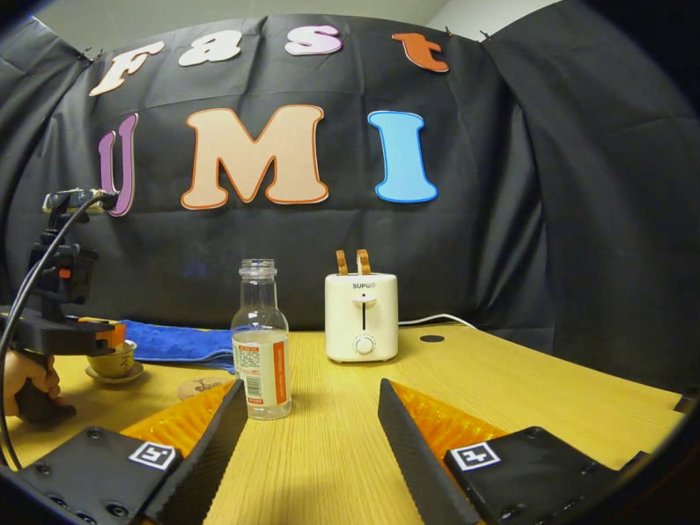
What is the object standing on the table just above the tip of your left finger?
It is a clear bottle with a label on it.
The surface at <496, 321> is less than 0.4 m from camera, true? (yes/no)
no
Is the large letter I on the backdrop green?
No, the large letter I is blue.
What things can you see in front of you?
I can see a toaster with bread in it, a bottle, a cup on a saucer, a blue cloth, a coaster, a hand holding another gripper device, and colourful letters on a black backdrop.
